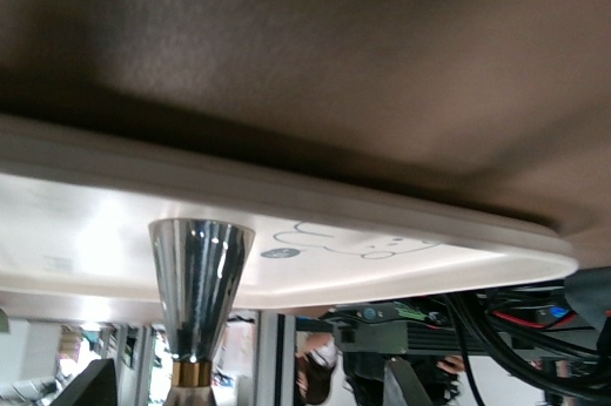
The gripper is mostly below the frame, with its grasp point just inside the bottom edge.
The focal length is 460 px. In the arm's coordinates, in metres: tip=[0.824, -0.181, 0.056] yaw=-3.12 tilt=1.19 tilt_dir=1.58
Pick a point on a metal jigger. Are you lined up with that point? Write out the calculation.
Metal jigger: at (200, 254)
Where the gripper would land if lowered straight down: (254, 254)
Gap right in the image ≈ -0.018 m
Gap up in the image ≈ 0.017 m
Image right, in the arm's axes = (cos(yaw), sin(yaw)) = (cos(-3.12), sin(-3.12)) = (-1.000, -0.022)
Image up, in the arm's axes = (-sin(yaw), cos(yaw)) = (0.022, -1.000)
Move = gap right · image right + gap up · image up = -0.018 · (-1.000, -0.022) + 0.017 · (0.022, -1.000) = (0.018, -0.017) m
New position = tip + move = (0.824, -0.181) + (0.018, -0.017) = (0.842, -0.198) m
Distance to move = √(0.018² + (-0.017)²) = 0.025 m
Lined up (within 0.02 m)? 0.025 ≥ 0.02, so no
